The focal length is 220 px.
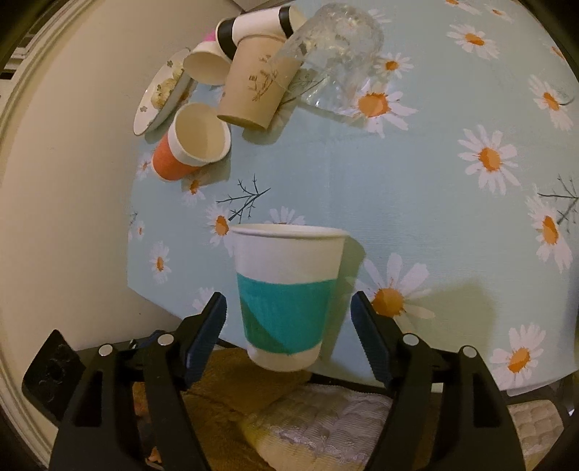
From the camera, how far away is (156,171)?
0.227 metres

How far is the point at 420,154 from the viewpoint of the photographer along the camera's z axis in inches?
5.14

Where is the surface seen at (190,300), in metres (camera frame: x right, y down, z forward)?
(-0.120, 0.074, 0.252)

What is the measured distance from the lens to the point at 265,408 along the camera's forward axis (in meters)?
0.351

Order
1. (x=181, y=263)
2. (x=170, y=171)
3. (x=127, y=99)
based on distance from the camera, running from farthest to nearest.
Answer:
(x=127, y=99) > (x=181, y=263) > (x=170, y=171)

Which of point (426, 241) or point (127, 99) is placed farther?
point (127, 99)

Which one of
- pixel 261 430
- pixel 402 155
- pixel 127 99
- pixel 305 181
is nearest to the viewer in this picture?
pixel 402 155

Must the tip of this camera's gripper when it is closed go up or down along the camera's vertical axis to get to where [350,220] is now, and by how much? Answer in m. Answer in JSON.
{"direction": "up", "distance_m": 0.051}

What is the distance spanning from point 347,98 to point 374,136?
0.155 feet

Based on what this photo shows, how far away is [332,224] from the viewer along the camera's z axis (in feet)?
0.542

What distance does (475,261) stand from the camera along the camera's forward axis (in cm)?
10.9

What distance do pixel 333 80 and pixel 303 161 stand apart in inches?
3.46

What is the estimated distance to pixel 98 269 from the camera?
497mm

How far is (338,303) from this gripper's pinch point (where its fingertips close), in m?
0.050

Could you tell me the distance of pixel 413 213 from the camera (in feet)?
0.440

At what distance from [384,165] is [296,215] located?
8.1cm

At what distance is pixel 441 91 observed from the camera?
0.116m

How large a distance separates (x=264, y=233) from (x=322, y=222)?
7.2 centimetres

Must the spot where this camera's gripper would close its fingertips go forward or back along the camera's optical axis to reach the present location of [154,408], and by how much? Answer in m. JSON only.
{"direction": "back", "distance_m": 0.088}

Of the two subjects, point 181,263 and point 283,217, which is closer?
point 283,217

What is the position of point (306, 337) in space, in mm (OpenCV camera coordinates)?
(12, 57, 122)

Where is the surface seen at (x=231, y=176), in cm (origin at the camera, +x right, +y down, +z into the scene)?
(-5.9, -6.8, 22.3)

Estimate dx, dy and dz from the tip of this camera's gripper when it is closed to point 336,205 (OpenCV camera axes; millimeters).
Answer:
(36, -63, 35)

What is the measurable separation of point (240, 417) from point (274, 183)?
39.5 cm

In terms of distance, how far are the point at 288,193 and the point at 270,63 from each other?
119mm

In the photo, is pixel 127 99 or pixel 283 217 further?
pixel 127 99

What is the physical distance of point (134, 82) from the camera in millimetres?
501
